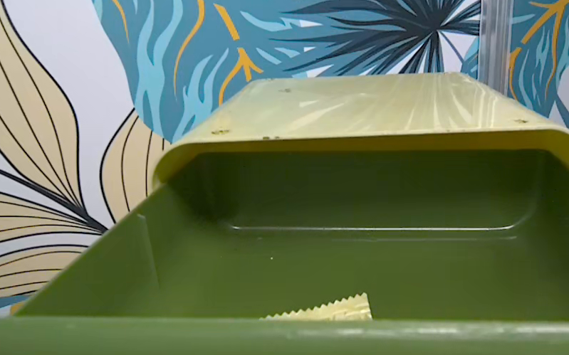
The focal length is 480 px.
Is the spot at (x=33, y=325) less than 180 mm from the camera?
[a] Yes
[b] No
a

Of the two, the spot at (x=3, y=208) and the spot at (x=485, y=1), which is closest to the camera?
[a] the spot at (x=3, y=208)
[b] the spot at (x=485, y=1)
a

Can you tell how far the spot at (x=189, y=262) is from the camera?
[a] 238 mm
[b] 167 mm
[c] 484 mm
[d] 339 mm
a

